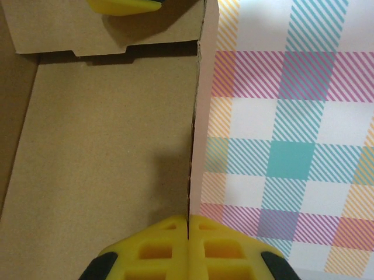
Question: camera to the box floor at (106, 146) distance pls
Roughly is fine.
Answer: around 14 centimeters

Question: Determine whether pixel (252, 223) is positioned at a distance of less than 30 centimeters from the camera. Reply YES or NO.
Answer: NO

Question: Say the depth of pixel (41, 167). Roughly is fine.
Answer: around 14 centimeters

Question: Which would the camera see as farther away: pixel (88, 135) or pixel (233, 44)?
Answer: pixel (233, 44)

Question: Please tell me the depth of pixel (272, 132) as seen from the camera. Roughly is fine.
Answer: around 48 centimeters

